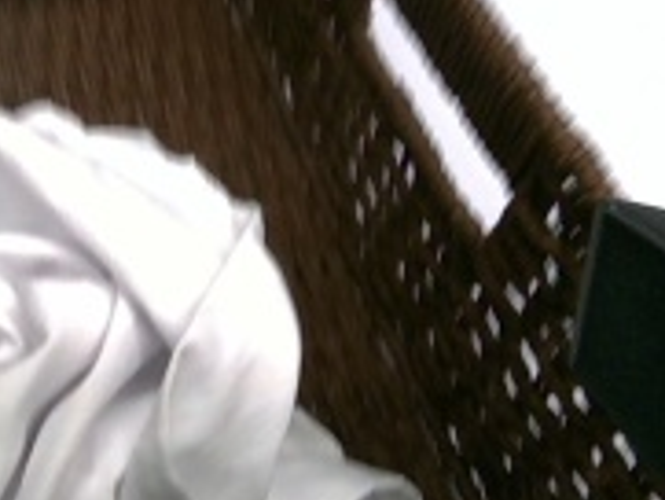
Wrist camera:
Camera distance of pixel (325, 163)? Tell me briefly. Its depth is about 28.1 centimetres.
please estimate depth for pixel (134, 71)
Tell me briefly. Roughly 29.8 centimetres.
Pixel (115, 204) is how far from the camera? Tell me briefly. The camera is 17.2 centimetres from pixel (115, 204).
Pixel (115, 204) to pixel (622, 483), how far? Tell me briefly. Estimated: 12.2 centimetres.
